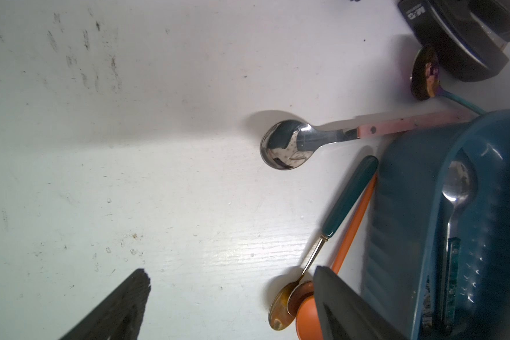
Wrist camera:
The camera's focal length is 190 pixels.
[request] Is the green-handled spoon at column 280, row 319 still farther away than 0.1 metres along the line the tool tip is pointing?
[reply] no
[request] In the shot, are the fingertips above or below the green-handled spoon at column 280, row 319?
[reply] above
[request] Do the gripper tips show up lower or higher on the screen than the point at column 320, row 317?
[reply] higher
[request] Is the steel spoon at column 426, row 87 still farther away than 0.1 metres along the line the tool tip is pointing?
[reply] yes
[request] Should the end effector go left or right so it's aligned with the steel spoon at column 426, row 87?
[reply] right
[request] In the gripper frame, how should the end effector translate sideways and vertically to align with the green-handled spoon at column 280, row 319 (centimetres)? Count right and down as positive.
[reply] (+4.7, +13.2)
